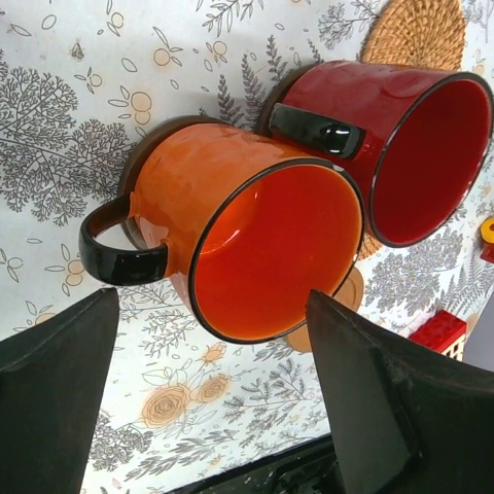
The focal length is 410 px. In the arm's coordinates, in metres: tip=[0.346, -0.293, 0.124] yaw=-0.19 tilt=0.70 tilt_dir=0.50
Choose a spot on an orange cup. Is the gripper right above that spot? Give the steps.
Orange cup: pixel (250, 221)
Going straight down, the gripper lands at: (191, 281)
Error right in the image ≈ 0.072 m
Error up in the image ≈ -0.010 m, ignoring height (the point only appears above the landing spot because of the viewpoint)
Image right, in the arm's axes = (cos(yaw), sin(yaw)) = (cos(-0.19), sin(-0.19)) = (0.982, -0.189)
Image up, in the arm's axes = (-sin(yaw), cos(yaw)) = (0.189, 0.982)
Move = error right · image right + error up · image up = 0.072 · (0.982, -0.189) + (-0.010) · (0.189, 0.982) = (0.069, -0.023) m
New position = tip + move = (0.346, -0.293) + (0.069, -0.023) = (0.415, -0.316) m
Distance to move = √(0.069² + (-0.023)²) = 0.073 m
Lined up (within 0.02 m)? 0.073 ≥ 0.02, so no
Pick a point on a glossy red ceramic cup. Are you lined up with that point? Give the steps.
Glossy red ceramic cup: pixel (435, 120)
Going straight down, the gripper lands at: (191, 281)
Error right in the image ≈ 0.165 m
Error up in the image ≈ 0.049 m
Image right, in the arm's axes = (cos(yaw), sin(yaw)) = (cos(-0.19), sin(-0.19)) = (0.982, -0.189)
Image up, in the arm's axes = (-sin(yaw), cos(yaw)) = (0.189, 0.982)
Move = error right · image right + error up · image up = 0.165 · (0.982, -0.189) + 0.049 · (0.189, 0.982) = (0.171, 0.017) m
New position = tip + move = (0.346, -0.293) + (0.171, 0.017) = (0.517, -0.276) m
Distance to move = √(0.171² + 0.017²) = 0.172 m
Lined up (within 0.02 m)? 0.172 ≥ 0.02, so no
